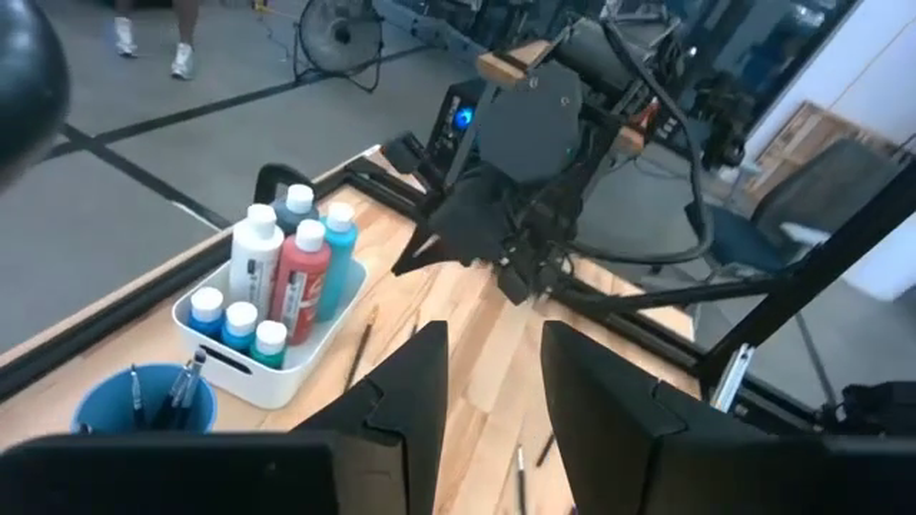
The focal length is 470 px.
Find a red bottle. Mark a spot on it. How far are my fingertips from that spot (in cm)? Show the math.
Where the fingertips would meet: at (503, 343), depth: about 11.0 cm
Red bottle: at (304, 252), depth: about 47.8 cm
Ahead = object depth - fingertip depth = 47.8 - 11.0 = 36.8 cm
Right of the fingertips: about -17.2 cm
Down from the fingertips: about -2.9 cm
Total distance = sqrt(ahead^2 + right^2 + down^2) = sqrt(36.8^2 + (-17.2)^2 + (-2.9)^2) = 40.7 cm
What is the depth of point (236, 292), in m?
0.500
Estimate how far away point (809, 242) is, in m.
1.924
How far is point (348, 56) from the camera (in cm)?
311.3
